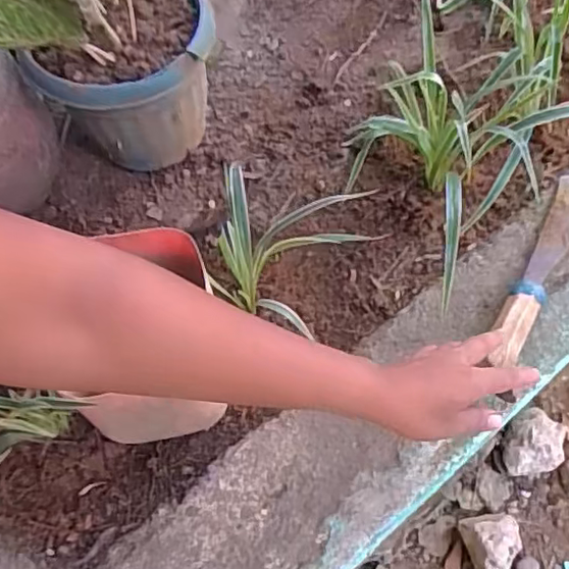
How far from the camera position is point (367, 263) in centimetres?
67.0

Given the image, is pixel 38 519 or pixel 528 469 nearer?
pixel 38 519

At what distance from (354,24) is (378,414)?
0.62 meters

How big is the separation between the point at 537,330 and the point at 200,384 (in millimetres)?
373

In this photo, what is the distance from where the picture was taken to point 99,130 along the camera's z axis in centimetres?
68.9

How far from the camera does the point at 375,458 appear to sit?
542 mm

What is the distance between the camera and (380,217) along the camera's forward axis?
700 millimetres

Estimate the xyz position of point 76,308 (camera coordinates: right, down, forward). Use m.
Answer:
(-0.100, 0.014, 0.306)

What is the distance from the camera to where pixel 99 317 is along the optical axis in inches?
12.41

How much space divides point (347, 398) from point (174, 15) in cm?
45.4

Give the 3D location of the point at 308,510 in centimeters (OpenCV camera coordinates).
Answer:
(2.2, 20.2, 52.1)

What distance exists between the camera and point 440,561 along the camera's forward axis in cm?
103.0

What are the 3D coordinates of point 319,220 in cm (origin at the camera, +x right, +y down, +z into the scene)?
(4.2, -6.7, 71.9)

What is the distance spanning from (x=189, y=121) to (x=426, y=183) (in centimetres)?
27.0

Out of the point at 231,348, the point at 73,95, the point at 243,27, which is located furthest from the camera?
the point at 243,27

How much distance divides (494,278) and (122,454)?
0.41m

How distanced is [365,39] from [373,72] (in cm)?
6.0

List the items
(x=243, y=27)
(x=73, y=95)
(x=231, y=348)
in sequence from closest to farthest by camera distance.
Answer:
(x=231, y=348), (x=73, y=95), (x=243, y=27)

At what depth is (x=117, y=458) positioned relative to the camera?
0.58 meters

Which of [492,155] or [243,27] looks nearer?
[492,155]

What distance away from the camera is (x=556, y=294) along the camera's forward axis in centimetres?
61.4

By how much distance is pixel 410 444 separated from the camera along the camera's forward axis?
1.784ft
